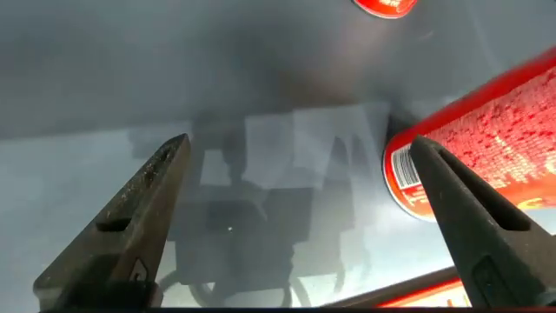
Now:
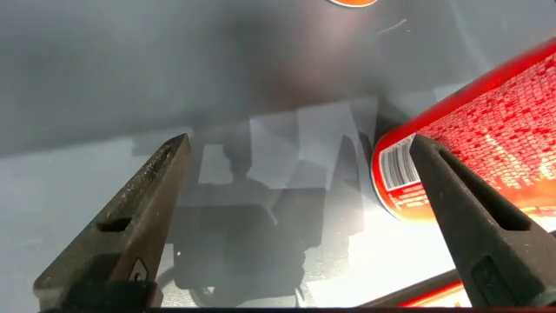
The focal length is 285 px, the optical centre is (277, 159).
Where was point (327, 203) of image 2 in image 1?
[342, 199]
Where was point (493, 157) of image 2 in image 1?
[503, 156]
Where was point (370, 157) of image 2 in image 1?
[382, 157]
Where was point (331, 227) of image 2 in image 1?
[346, 222]
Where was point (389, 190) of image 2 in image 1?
[402, 188]
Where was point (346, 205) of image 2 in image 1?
[360, 202]
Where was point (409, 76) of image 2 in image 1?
[419, 83]
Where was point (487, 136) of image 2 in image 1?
[497, 137]
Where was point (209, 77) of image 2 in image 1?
[234, 78]
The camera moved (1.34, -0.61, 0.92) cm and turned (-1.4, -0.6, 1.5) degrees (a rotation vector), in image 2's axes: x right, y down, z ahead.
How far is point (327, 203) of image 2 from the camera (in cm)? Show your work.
Match in image 1: (342, 199)
Lens distortion: small
Corrected for the turn = (342, 199) rotated by (1.4, 0.6, -1.5) degrees = (346, 190)
Shift in x = 346 - 327 = 19 px
Pixels from centre = 346 - 277 = 69 px
Depth = (focal length × move right - pixels from centre × move ahead) / shift = (285 × 1.34 - 69 × 0.92) / 19 = (381.9 - 63.48) / 19 = 318.42 / 19 = 16.8 cm
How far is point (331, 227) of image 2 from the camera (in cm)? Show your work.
Match in image 1: (346, 222)
Lens distortion: small
Corrected for the turn = (346, 222) rotated by (1.4, 0.6, -1.5) degrees = (350, 213)
Shift in x = 350 - 331 = 19 px
Pixels from centre = 350 - 277 = 73 px
Depth = (focal length × move right - pixels from centre × move ahead) / shift = (285 × 1.34 - 73 × 0.92) / 19 = (381.9 - 67.16) / 19 = 314.74 / 19 = 16.6 cm
